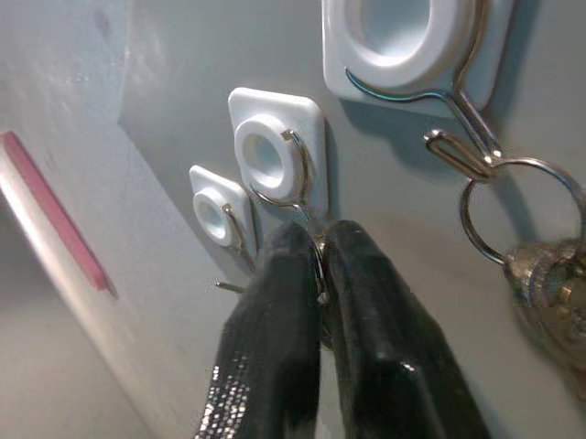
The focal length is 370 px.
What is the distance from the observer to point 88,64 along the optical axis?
239mm

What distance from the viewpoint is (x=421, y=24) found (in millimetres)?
76

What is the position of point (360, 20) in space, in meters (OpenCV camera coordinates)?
(0.015, -0.043, 0.084)

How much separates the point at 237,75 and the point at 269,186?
0.041 meters

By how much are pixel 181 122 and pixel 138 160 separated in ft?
0.289

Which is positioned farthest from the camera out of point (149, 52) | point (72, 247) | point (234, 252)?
point (72, 247)

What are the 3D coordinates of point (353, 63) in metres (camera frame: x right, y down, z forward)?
(0.014, -0.035, 0.086)

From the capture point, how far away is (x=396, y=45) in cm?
8.0

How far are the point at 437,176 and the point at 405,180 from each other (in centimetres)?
1.0

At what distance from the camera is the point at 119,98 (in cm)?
22.7

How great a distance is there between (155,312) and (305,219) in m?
0.389

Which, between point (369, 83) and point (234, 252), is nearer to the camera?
point (369, 83)

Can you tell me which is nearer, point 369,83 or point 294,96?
point 369,83

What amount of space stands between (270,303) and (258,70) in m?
0.085

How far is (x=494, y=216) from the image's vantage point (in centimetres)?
8.8

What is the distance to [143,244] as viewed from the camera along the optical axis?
0.354m

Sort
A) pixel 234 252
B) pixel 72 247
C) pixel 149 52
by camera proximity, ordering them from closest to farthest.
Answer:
pixel 149 52 < pixel 234 252 < pixel 72 247

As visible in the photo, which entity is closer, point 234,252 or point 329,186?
point 329,186

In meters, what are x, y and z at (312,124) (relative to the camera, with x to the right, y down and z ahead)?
(0.006, -0.027, 0.111)

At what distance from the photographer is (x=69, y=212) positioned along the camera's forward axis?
0.556 m

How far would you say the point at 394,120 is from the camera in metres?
0.095

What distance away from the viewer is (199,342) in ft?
1.255

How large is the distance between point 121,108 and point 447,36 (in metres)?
0.211
